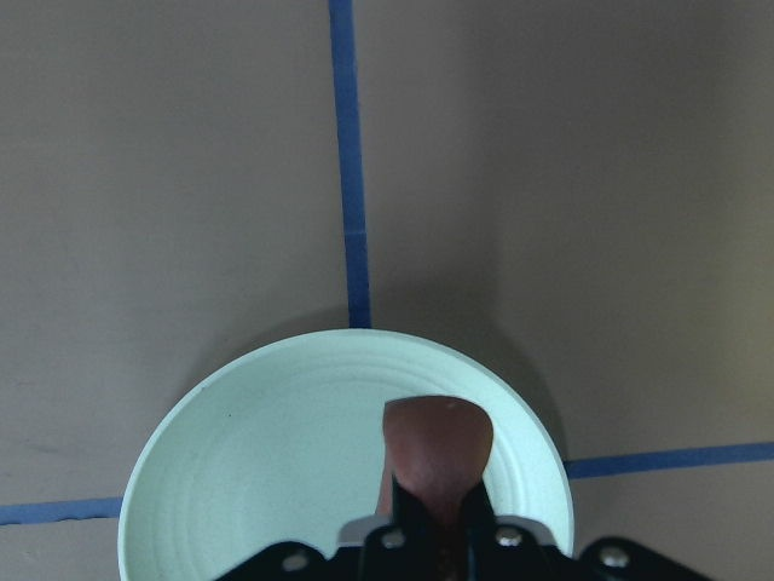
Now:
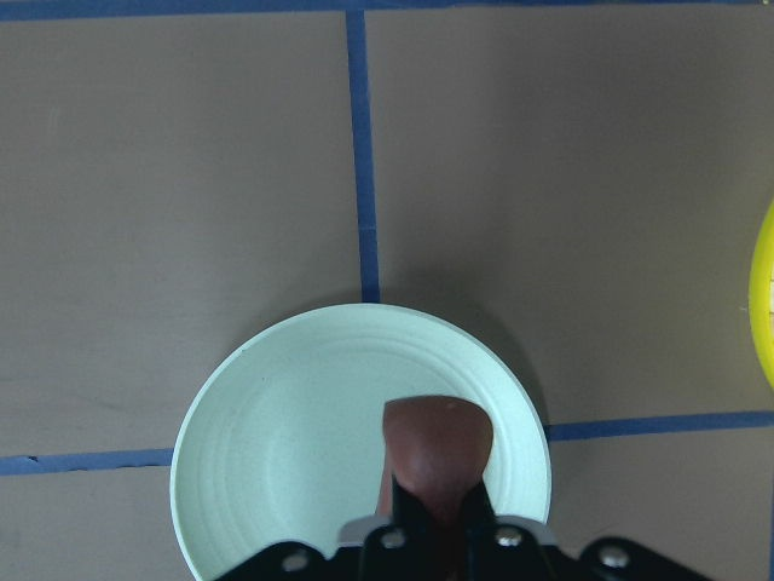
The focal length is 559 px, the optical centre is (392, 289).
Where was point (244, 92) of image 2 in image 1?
[200, 64]
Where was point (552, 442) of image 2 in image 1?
[573, 478]
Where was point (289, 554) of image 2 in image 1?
on the gripper
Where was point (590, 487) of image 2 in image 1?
[615, 529]
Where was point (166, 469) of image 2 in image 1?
[115, 521]
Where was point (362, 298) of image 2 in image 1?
[349, 317]
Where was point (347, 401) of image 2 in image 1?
[332, 439]
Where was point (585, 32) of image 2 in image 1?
out of view
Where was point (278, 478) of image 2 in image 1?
[251, 530]
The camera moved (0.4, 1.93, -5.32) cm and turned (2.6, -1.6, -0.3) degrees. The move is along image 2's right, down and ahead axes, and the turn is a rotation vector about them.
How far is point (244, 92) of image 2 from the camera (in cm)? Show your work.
Match in image 1: (200, 64)
Lens distortion: small
With the camera's turn undone = (200, 64) rotated by (-2.6, 1.6, 0.3) degrees = (221, 94)
Parallax in x = 221 - 244 = -23 px
Pixels from centre = 221 - 392 = -171 px
Depth = (focal length * move right - pixels from centre * move ahead) / parallax = (559 * 0.4 - (-171) * (-5.32)) / (-23) = (223.6 - 909.72) / (-23) = -686.12 / (-23) = 29.8 cm
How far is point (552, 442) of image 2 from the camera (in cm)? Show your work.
Match in image 1: (573, 478)
Lens distortion: small
With the camera's turn undone = (573, 478) rotated by (-2.6, 1.6, 0.3) degrees = (593, 510)
Parallax in y = 510 - 442 = 68 px
Pixels from centre = 510 - 289 = 221 px
Depth = (focal length * move down - pixels from centre * move ahead) / parallax = (559 * 1.93 - 221 * (-5.32)) / 68 = (1078.87 - (-1175.72)) / 68 = 2254.59 / 68 = 33.2 cm
